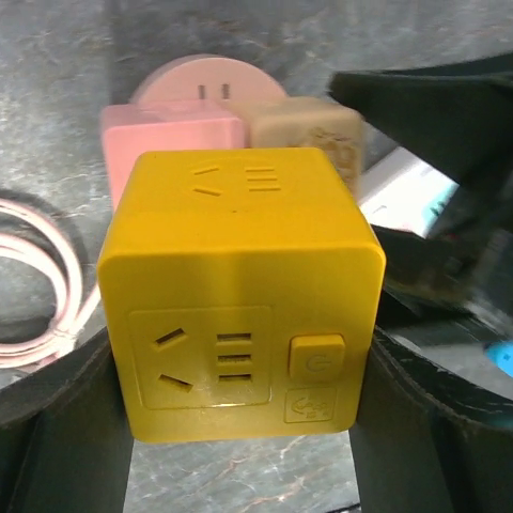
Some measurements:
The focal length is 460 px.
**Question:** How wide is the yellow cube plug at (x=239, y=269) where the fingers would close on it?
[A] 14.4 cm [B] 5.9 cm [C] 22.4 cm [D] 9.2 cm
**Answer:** [B] 5.9 cm

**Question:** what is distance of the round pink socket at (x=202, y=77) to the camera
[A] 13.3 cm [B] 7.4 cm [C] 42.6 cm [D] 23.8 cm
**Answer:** [D] 23.8 cm

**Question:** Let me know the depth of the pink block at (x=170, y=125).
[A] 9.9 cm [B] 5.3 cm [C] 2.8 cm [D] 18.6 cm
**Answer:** [D] 18.6 cm

